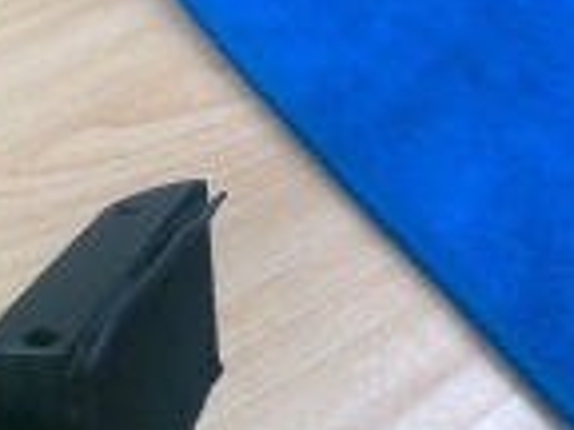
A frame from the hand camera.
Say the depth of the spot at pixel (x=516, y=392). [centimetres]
16.4 centimetres

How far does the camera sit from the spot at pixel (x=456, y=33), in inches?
8.4 inches

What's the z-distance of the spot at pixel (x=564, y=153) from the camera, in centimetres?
18.9 centimetres

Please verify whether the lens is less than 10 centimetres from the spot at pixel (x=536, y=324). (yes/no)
No

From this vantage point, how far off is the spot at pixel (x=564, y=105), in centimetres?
19.5 centimetres

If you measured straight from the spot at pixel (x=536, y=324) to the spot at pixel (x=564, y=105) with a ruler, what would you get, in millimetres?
57 millimetres

